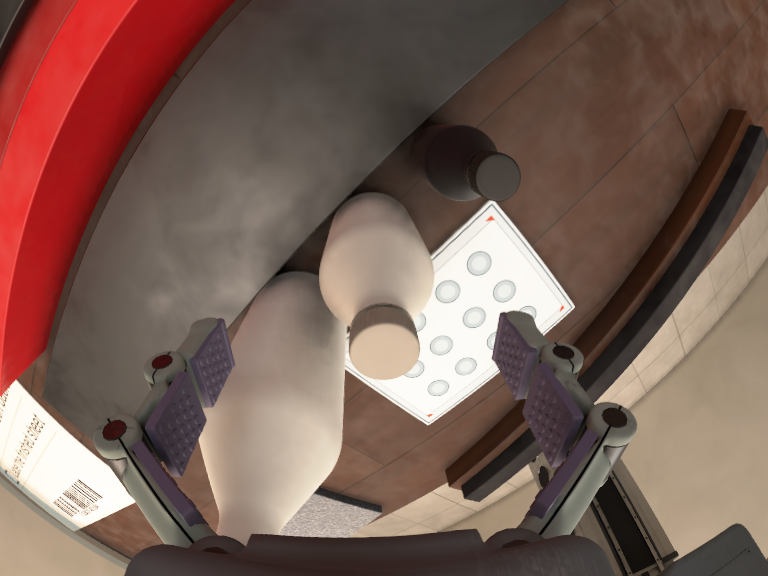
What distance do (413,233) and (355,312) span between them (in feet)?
0.21

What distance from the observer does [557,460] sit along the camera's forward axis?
8.9 cm

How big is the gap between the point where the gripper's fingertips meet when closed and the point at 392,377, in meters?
0.03

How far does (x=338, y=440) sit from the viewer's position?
194mm

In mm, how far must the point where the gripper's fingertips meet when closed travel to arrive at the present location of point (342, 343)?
139

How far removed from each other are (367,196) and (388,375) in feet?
0.54

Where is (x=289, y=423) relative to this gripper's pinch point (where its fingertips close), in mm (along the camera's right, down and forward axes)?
(-39, 48, 32)

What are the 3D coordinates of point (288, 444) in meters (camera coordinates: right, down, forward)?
(-0.047, 0.078, 0.164)

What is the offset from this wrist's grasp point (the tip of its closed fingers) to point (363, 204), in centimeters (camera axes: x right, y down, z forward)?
(-0.6, -7.9, 11.2)

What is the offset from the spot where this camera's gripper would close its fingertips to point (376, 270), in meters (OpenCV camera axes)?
(0.005, -0.029, 0.042)

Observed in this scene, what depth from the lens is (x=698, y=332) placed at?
138.8 cm

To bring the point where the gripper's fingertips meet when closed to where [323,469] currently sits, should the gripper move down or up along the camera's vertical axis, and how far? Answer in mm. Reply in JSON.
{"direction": "down", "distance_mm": 79}

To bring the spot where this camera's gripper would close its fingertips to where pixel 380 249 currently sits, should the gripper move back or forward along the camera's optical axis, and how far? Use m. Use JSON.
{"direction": "forward", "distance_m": 0.050}

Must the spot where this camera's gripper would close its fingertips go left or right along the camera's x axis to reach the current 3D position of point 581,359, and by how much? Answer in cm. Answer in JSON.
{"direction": "right", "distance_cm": 7.2}

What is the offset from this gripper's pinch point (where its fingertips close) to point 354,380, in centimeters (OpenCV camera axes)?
(-2.3, 7.9, 24.1)

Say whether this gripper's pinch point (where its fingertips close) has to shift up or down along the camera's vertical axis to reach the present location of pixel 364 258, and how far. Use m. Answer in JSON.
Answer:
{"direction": "up", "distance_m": 0.035}

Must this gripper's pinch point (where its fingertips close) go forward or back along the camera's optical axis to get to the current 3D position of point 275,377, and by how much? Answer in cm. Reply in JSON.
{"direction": "forward", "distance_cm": 4.7}

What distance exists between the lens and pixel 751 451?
863mm

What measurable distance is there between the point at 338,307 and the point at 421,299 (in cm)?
4.5

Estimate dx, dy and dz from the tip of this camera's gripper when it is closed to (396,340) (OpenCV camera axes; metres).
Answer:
(0.013, 0.001, 0.007)
